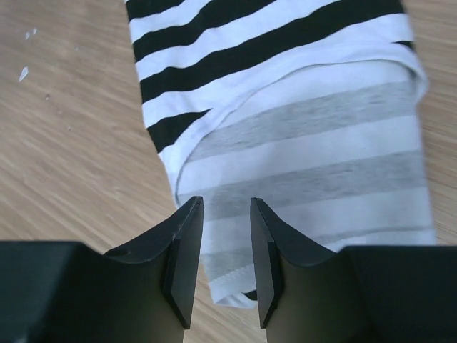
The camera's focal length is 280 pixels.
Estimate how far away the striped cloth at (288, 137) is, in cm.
16.5
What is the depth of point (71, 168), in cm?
24.7
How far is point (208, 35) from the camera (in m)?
0.194
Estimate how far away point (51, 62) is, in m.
0.270
